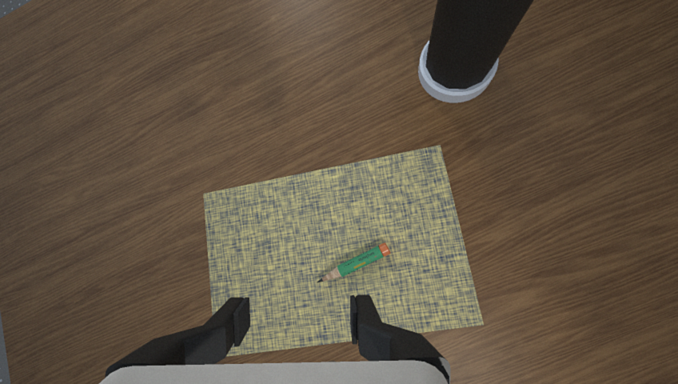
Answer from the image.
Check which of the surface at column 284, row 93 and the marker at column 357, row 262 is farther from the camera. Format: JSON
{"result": "surface at column 284, row 93"}
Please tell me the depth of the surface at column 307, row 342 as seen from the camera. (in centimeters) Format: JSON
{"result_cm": 34.6}
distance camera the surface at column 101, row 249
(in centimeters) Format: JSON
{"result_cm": 41.5}
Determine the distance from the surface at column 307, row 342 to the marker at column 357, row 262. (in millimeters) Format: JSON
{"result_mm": 113}
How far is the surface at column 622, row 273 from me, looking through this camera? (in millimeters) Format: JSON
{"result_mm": 306}
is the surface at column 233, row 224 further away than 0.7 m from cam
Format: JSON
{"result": false}
